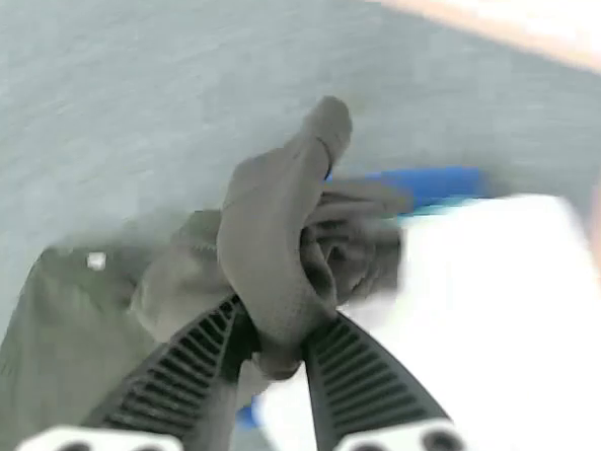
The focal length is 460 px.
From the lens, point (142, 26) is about 0.381 metres away.
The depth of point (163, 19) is 0.378 metres.
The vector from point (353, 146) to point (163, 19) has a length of 0.194 metres.
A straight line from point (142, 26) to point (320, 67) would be 0.157 metres long.
